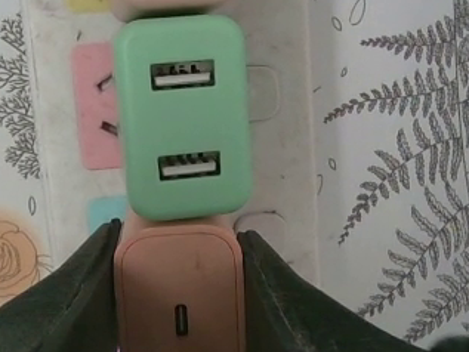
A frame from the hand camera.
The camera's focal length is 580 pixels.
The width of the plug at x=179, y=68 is 2.5 centimetres.
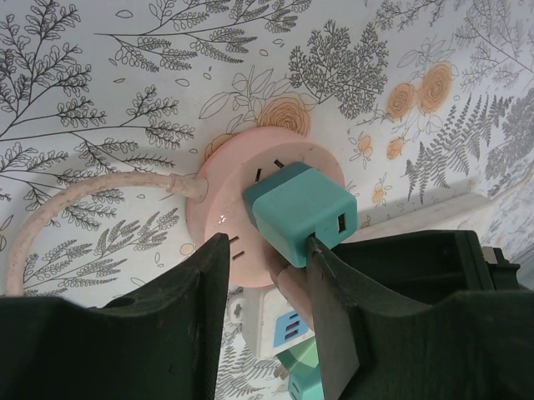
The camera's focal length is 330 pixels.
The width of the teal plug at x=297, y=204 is 4.5 centimetres.
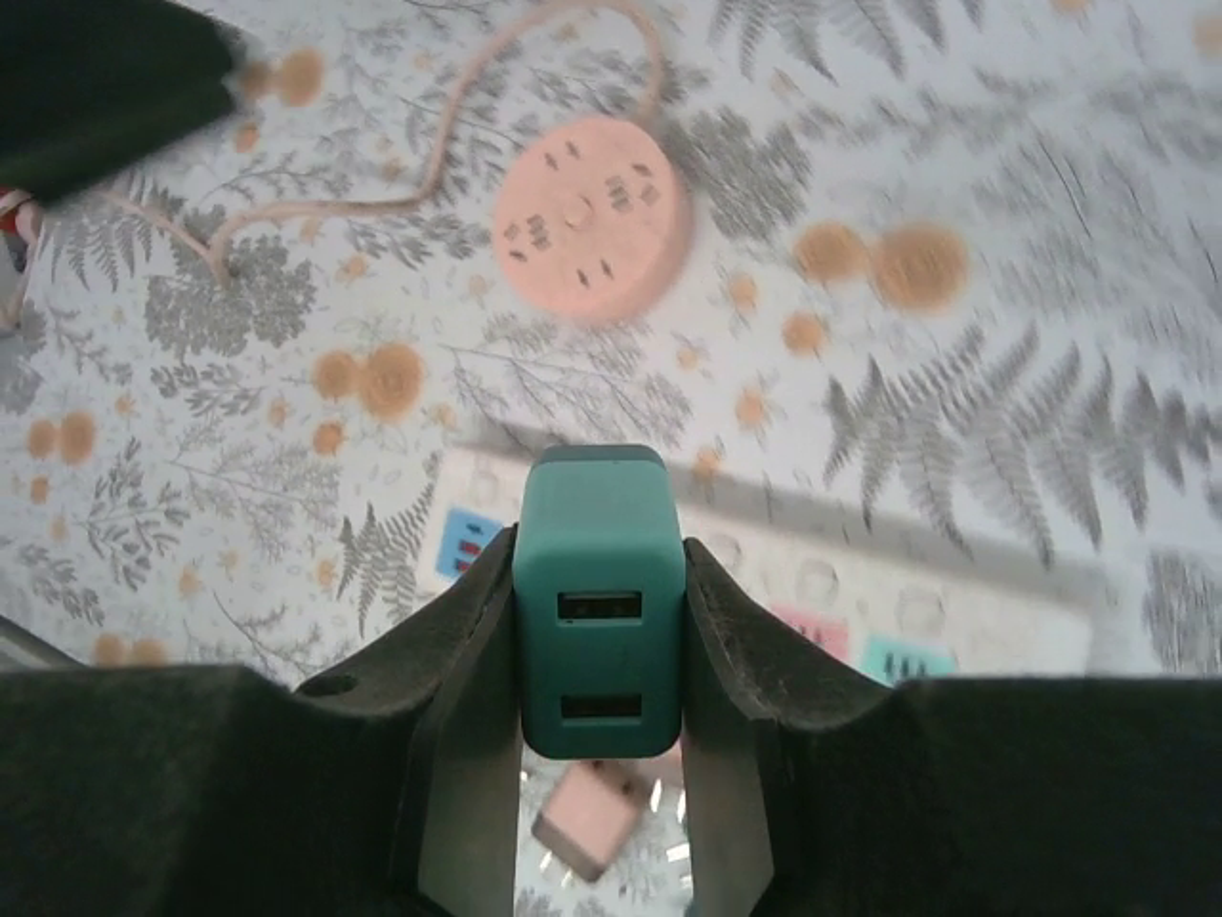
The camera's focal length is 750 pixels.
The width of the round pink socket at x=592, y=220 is 9.9 centimetres.
